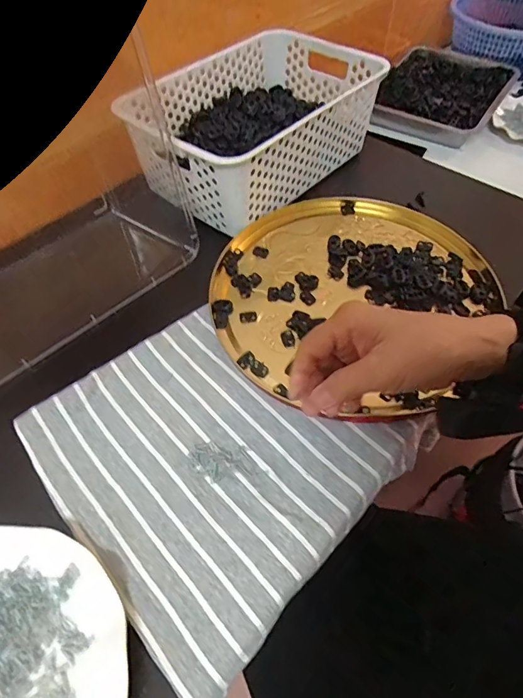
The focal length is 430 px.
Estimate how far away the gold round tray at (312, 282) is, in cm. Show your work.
Endpoints: (207, 300), (505, 300)
Physical size: about 32.1 cm
Apparent size = 505 - 207 = 298 px
Distance = focal length * physical size / apparent size = 430 * 32.1 / 298 = 46.3 cm
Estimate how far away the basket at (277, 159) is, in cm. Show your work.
Endpoints: (145, 180), (387, 60)
Physical size: about 35.5 cm
Apparent size = sqrt((387 - 145)^2 + (180 - 60)^2) = 270 px
Distance = focal length * physical size / apparent size = 430 * 35.5 / 270 = 56.5 cm
